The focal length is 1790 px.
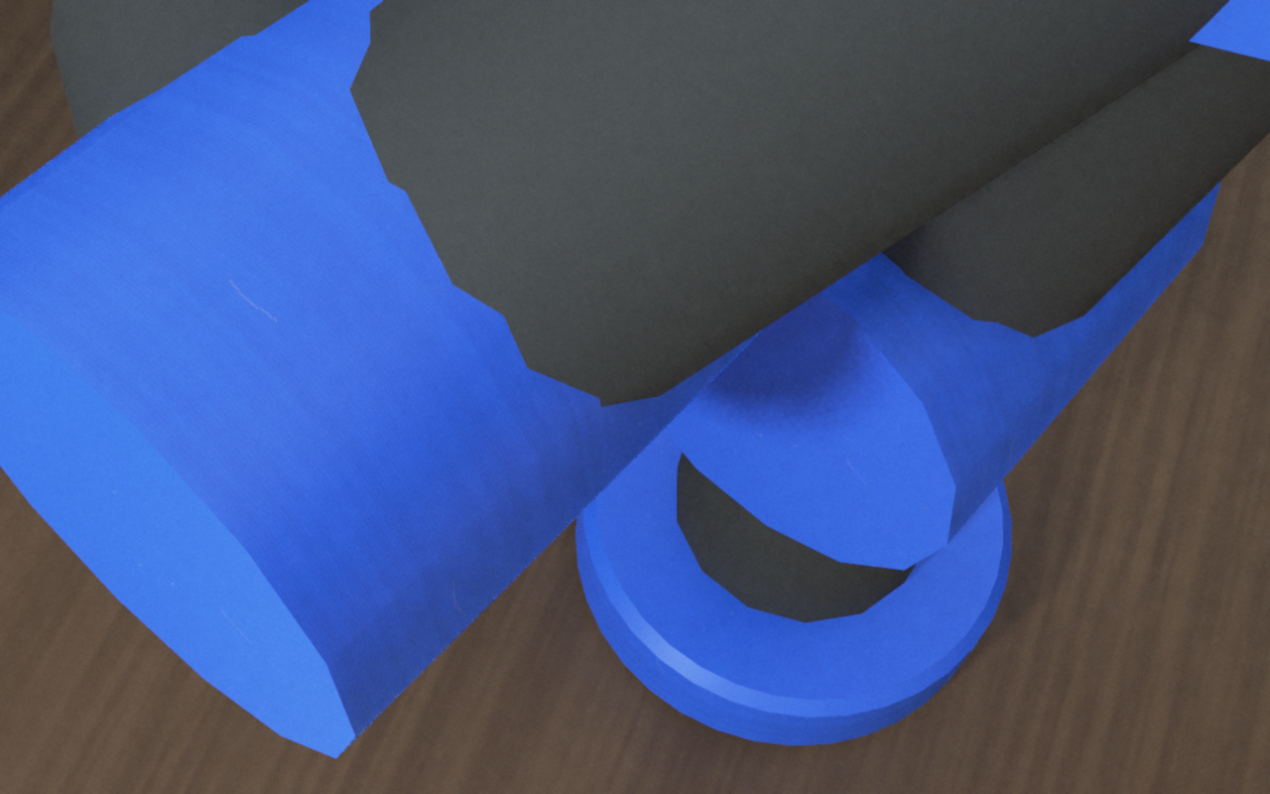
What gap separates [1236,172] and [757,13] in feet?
1.628

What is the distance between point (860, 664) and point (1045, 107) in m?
0.306

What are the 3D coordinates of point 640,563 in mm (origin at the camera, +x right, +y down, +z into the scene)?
(2, 51, 547)

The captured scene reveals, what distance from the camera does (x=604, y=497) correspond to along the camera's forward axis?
55.6cm

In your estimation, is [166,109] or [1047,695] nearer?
[166,109]

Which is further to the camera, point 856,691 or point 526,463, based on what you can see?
point 856,691

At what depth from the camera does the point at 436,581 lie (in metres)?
0.273

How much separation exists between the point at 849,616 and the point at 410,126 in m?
0.315

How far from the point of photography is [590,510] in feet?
1.823

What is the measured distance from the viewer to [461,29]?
26.5 centimetres

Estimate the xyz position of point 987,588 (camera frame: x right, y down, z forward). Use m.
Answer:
(0.109, 0.059, 0.555)

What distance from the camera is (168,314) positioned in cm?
25.2

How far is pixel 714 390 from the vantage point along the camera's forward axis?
0.430m

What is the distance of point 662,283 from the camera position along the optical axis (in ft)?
0.876

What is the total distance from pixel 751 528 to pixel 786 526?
5.5 cm

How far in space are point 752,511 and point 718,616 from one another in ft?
0.297

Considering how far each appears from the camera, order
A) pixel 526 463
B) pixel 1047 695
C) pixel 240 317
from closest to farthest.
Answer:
pixel 240 317 < pixel 526 463 < pixel 1047 695

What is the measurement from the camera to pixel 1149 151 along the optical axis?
12.62 inches

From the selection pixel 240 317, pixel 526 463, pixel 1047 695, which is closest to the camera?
pixel 240 317

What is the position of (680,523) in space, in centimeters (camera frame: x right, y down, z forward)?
(1.4, 3.9, 55.3)

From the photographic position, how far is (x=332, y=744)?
294 millimetres

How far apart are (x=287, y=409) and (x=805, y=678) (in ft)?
1.017
